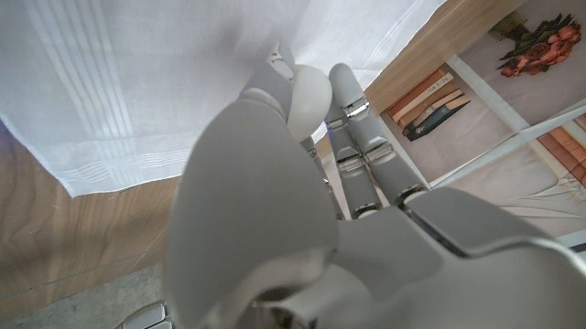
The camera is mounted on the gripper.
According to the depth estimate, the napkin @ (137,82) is 16.2 cm from the camera.
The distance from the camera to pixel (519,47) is 34.5 cm.
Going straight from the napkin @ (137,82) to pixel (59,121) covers 6.4 cm.
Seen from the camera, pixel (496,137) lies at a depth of 36.4 cm.
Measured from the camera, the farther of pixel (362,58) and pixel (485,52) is pixel (485,52).
